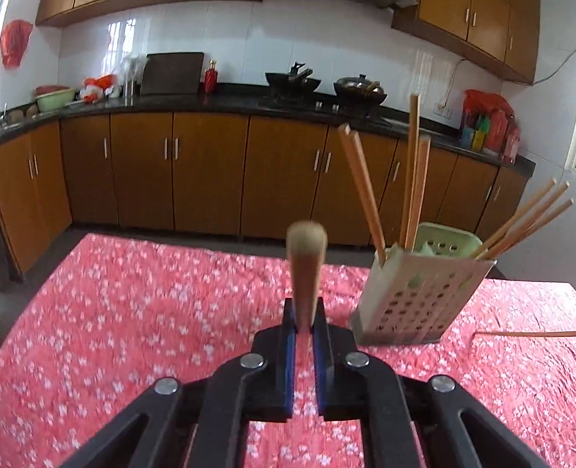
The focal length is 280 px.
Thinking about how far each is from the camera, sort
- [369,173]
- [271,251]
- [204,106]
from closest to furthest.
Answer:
[204,106] → [369,173] → [271,251]

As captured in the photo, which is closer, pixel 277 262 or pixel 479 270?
pixel 479 270

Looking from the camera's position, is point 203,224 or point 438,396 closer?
point 438,396

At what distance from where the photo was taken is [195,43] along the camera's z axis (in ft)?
4.76

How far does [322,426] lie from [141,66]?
205.2cm

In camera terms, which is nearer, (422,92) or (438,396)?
(438,396)

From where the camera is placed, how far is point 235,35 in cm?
145.2

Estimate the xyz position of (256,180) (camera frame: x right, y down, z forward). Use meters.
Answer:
(-0.163, -0.274, 1.392)

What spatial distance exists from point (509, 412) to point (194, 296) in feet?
1.46

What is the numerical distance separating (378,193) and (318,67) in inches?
37.08

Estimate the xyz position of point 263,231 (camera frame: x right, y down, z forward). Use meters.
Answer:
(-0.138, -0.015, 1.553)

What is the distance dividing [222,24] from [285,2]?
43.2 centimetres

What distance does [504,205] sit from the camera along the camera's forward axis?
152.9 cm

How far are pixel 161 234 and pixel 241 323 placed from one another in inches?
55.92

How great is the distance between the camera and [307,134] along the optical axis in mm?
1289

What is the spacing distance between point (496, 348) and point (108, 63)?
244.9cm

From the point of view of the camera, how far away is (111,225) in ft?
4.82

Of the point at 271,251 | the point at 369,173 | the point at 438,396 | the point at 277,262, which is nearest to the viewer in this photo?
the point at 438,396

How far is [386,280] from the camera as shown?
0.26 metres

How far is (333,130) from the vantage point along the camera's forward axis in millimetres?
1283

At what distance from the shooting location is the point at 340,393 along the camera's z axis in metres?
0.07

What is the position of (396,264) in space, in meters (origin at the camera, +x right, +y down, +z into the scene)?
(0.101, 0.028, 0.246)

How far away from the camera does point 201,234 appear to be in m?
1.60
